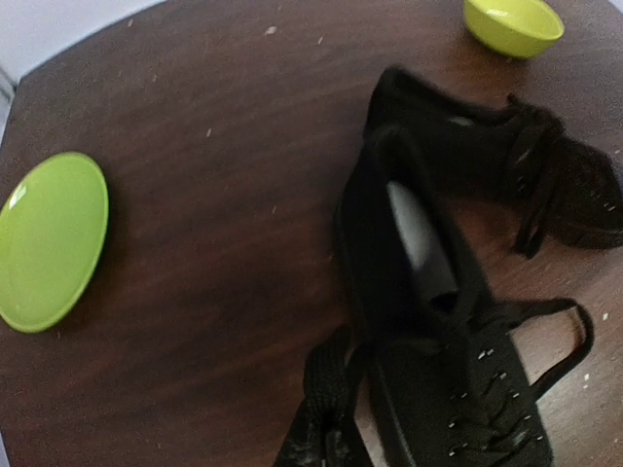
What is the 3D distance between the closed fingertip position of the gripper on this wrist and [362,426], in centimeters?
9.8

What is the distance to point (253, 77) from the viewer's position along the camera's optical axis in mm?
261

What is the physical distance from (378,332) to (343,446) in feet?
0.31

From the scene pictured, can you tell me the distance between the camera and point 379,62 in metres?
0.26

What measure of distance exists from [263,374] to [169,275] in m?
0.09

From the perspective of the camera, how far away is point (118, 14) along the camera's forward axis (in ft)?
1.10

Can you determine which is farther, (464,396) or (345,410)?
(464,396)

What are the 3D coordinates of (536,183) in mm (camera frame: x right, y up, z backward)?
(128, 35, -163)

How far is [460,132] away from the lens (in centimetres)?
16.6

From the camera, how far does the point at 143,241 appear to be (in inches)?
8.39

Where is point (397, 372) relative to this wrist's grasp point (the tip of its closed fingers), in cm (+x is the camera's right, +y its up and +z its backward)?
(3.7, -1.0, -5.6)

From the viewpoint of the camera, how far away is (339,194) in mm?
220

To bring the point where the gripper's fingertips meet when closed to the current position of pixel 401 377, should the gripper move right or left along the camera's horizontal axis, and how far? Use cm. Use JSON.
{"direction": "right", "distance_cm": 3.9}

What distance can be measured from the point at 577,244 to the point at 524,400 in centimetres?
13.8

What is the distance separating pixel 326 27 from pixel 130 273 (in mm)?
290

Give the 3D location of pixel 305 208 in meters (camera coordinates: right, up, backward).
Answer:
(-0.010, 0.023, -0.217)

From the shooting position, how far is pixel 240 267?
205mm

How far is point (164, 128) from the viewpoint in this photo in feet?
0.81

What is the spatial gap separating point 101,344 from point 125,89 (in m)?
0.24

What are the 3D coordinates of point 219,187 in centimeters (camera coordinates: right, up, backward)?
(-7.2, 4.0, -22.5)

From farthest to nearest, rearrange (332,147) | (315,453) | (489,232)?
(332,147), (489,232), (315,453)

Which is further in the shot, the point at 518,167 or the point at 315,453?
the point at 518,167

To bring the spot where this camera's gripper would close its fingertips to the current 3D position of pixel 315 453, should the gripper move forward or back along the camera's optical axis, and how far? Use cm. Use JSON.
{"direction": "back", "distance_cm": 2.7}

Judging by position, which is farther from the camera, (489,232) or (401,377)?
(489,232)

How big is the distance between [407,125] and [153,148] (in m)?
0.20

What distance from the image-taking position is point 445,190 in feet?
0.69

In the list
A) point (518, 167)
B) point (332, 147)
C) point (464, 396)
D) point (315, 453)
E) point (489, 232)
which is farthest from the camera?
point (332, 147)
